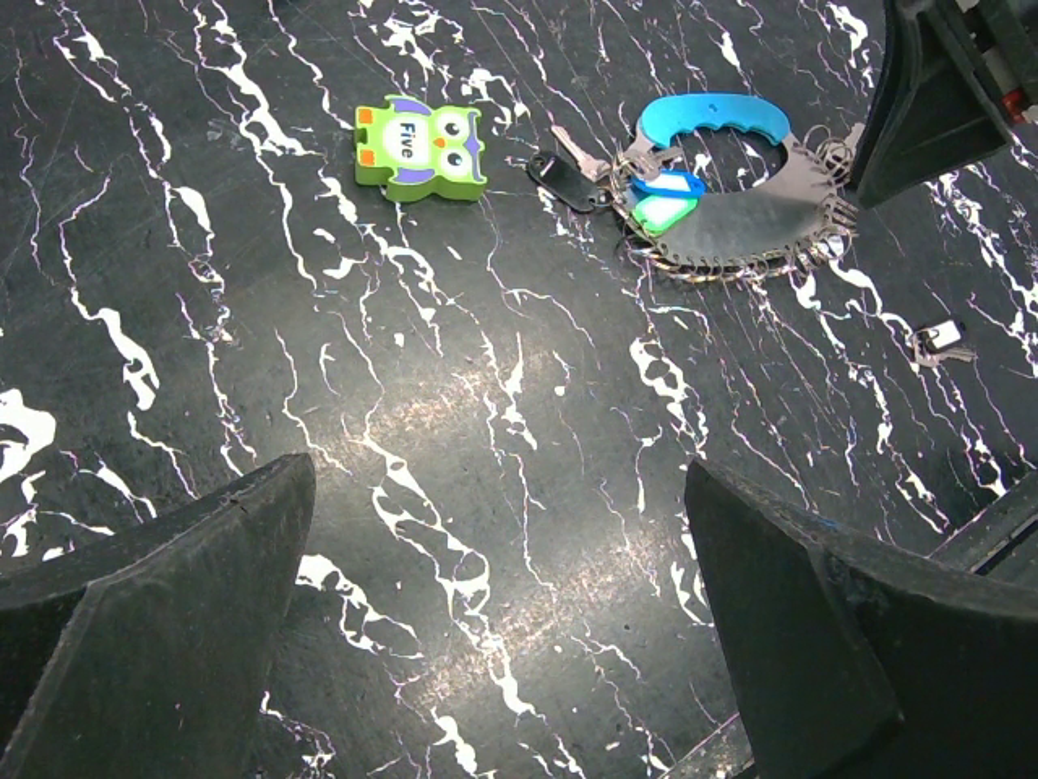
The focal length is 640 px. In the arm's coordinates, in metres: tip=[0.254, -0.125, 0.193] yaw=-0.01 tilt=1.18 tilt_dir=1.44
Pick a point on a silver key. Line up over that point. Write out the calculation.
Silver key: pixel (596, 169)
Going straight down, the gripper lands at: (404, 531)
Error right in the image ≈ 0.105 m
Error up in the image ≈ 0.219 m
Image right, in the arm's axes = (cos(yaw), sin(yaw)) = (cos(-0.01), sin(-0.01)) = (1.000, -0.010)
Image up, in the arm's axes = (-sin(yaw), cos(yaw)) = (0.010, 1.000)
Move = error right × image right + error up × image up = 0.105 × (1.000, -0.010) + 0.219 × (0.010, 1.000) = (0.107, 0.218) m
Target = tip + move = (0.254, -0.125) + (0.107, 0.218) = (0.361, 0.093) m
Length of the move = √(0.107² + 0.218²) = 0.243 m
Already lined up (within 0.02 m)? 0.243 ≥ 0.02, so no
